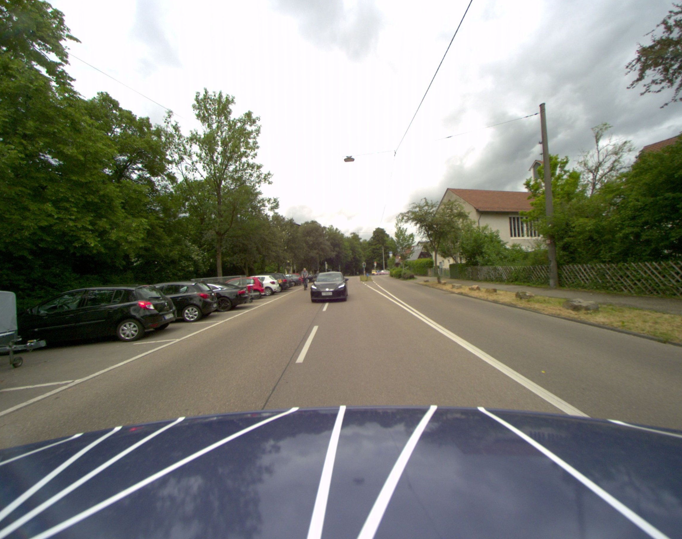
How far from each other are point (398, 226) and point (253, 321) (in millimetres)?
30967

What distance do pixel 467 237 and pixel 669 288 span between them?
15.6 meters

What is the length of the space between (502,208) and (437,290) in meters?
32.1

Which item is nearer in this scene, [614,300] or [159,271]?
[614,300]

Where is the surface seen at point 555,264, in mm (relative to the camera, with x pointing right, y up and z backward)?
(10268, 250, -12772)

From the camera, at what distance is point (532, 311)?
8.81 metres

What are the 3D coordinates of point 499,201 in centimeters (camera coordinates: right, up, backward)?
(2663, 1136, -4492)

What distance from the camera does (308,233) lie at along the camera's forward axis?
47421 millimetres

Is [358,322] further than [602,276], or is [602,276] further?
[602,276]

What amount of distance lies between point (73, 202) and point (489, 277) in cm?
2531

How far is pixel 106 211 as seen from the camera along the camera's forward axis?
49.3ft

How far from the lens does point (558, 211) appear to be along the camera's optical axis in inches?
541

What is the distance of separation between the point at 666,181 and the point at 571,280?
5.74 m

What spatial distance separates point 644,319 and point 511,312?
322cm

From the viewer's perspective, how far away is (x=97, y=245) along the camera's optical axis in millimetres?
13842

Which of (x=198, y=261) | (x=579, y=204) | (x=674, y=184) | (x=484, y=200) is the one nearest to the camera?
(x=674, y=184)

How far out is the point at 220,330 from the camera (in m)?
8.29

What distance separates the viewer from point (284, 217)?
39.9 metres

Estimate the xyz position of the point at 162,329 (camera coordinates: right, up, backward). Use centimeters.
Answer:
(-489, -165, -739)

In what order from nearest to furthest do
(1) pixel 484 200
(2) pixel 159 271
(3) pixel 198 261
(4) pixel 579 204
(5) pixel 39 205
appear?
(4) pixel 579 204 < (5) pixel 39 205 < (2) pixel 159 271 < (3) pixel 198 261 < (1) pixel 484 200

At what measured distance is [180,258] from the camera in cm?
2444

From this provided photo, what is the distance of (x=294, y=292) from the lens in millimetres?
22392

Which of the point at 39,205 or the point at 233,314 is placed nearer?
the point at 233,314
